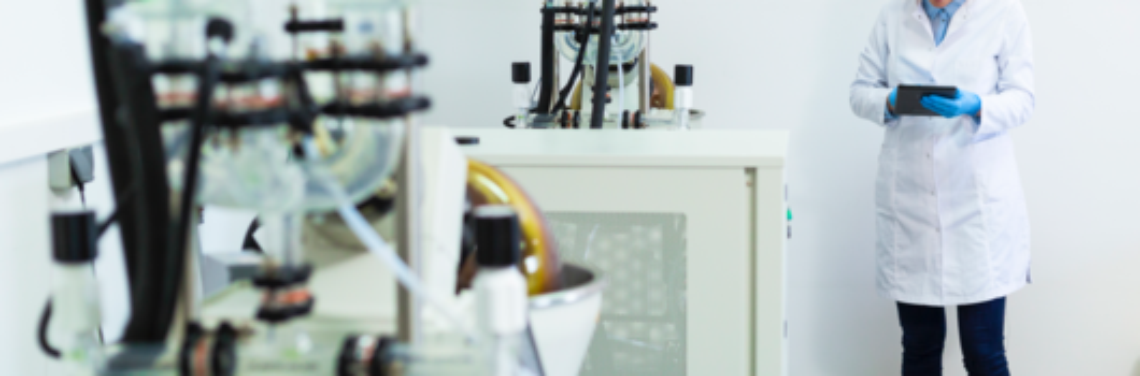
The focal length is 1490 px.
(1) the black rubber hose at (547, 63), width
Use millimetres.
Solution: It measures about 28 millimetres.
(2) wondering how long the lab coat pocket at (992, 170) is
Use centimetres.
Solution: My estimate is 20.4 centimetres.
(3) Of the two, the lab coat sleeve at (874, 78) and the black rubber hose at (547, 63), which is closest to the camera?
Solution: The black rubber hose, it seems.
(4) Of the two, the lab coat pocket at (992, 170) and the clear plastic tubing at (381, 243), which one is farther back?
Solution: Looks like the lab coat pocket.
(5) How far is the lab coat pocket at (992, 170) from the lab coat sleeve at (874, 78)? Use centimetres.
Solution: ~50.2 centimetres
